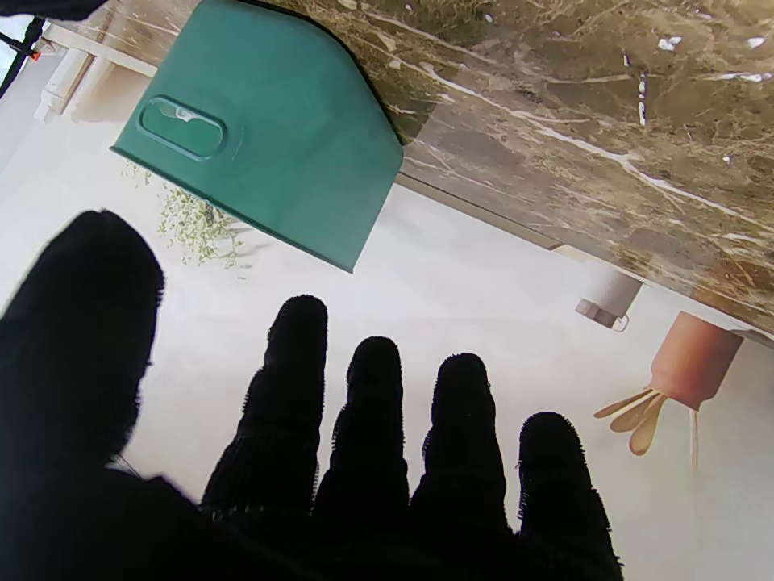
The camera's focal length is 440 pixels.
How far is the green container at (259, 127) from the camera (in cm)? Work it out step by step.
True size ~ 14.3 cm
Opposite edges: (230, 213), (327, 33)
Apparent size = sqrt((327 - 230)**2 + (213 - 33)**2) = 204 px
Depth = focal length * true size / apparent size = 440 * 14.3 / 204 = 30.8 cm
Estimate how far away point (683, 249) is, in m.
0.355
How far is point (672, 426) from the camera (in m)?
0.513
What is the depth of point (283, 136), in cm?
30.8
